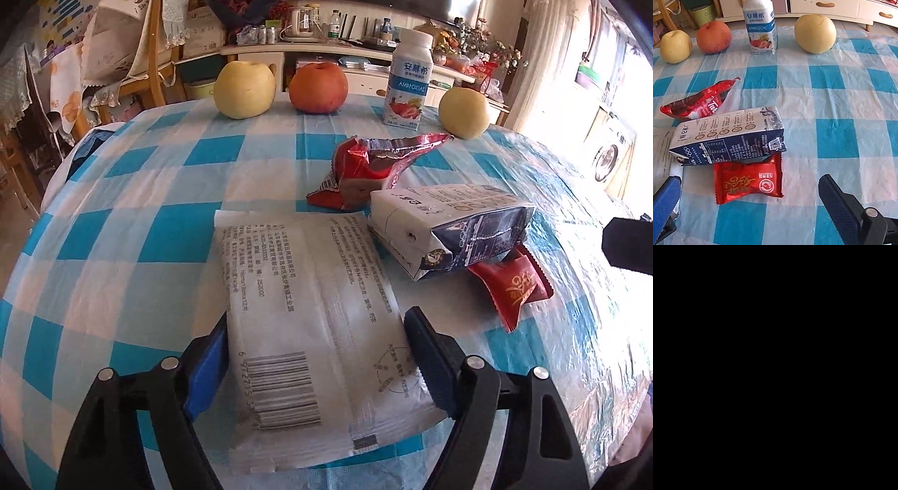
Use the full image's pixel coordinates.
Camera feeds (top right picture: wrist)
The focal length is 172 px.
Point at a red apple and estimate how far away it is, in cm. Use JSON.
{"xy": [713, 37], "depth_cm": 30.9}
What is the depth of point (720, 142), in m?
0.179
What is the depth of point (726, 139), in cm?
17.7
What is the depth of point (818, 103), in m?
0.233
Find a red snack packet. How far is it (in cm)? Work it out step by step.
Position in the image: (748, 168)
Opposite edges: (713, 182), (782, 174)
Size in the image = sqrt((782 - 713)**2 + (182 - 174)**2) = 69 px
Actual size ~ 7.6 cm
Distance from the camera = focal length * actual size / size in the image = 172 * 7.6 / 69 = 18.9 cm
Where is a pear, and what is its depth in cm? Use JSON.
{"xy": [676, 47], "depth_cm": 32.0}
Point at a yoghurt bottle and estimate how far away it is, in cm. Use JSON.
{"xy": [761, 20], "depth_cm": 25.0}
